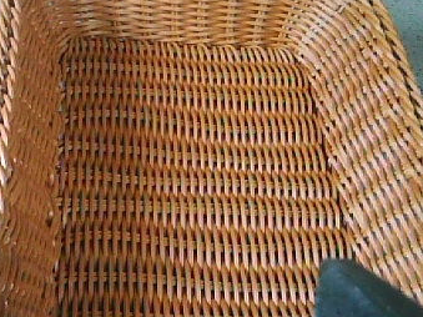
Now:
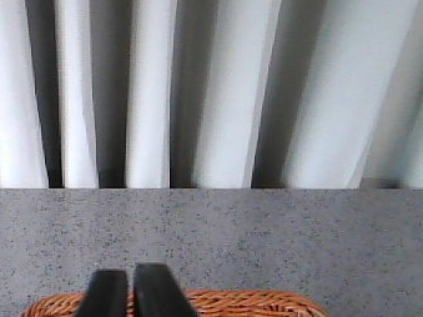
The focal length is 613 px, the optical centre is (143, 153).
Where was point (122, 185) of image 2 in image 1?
out of view
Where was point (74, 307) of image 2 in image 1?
out of view
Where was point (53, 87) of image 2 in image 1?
out of view
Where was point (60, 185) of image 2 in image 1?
out of view
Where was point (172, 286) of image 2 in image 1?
on the gripper
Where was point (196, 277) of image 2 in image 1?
out of view
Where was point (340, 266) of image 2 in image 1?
out of view
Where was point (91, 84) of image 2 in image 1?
out of view
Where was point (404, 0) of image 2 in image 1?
out of view
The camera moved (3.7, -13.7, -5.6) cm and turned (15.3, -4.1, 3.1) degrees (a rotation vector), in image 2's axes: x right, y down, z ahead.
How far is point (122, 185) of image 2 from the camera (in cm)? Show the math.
In image 1: out of view, so can't triangulate
Depth by eye ≈ 70.8 cm
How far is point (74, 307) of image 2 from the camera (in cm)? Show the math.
In image 1: out of view, so can't triangulate
Depth by eye ≈ 47.7 cm
